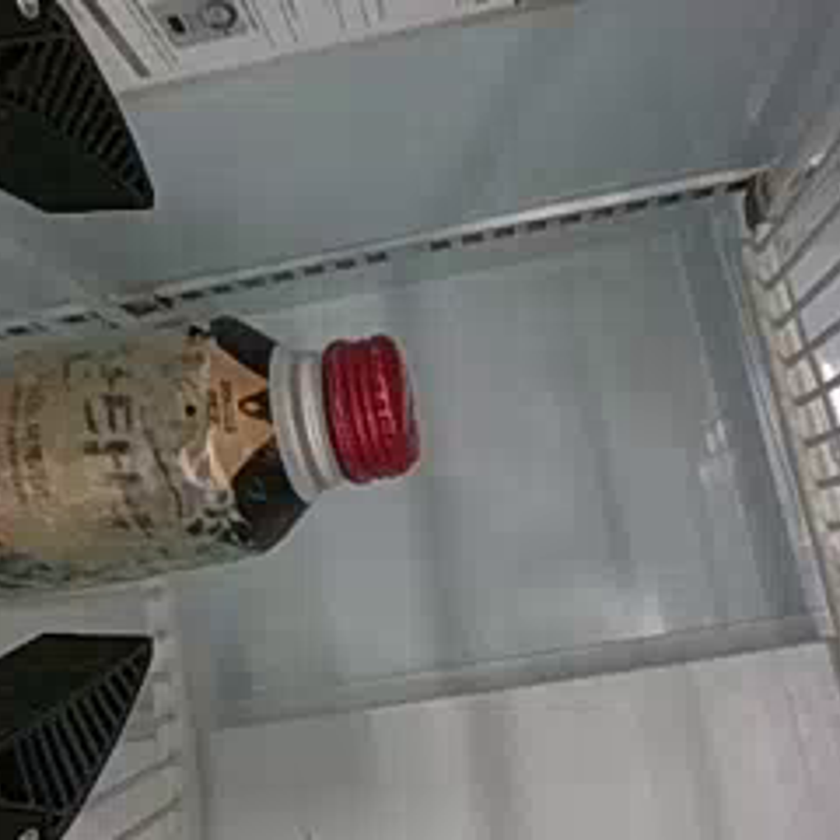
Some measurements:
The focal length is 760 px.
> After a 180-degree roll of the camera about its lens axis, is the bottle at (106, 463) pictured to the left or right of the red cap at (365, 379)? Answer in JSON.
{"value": "right"}
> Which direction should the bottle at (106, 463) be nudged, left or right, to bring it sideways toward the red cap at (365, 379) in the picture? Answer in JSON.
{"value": "right"}
